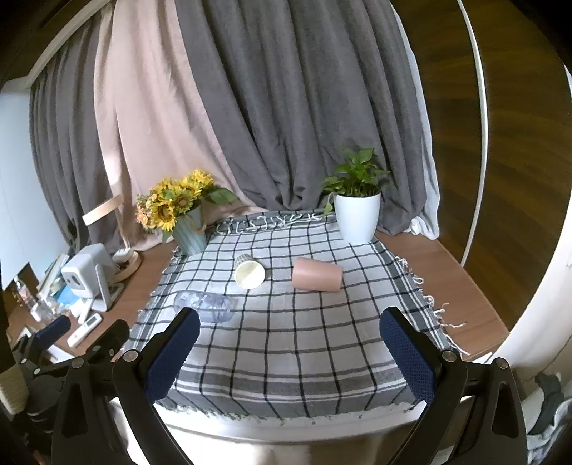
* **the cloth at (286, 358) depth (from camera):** 36.2 cm
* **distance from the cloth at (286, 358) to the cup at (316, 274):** 18.9 cm
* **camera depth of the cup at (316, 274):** 47.1 cm
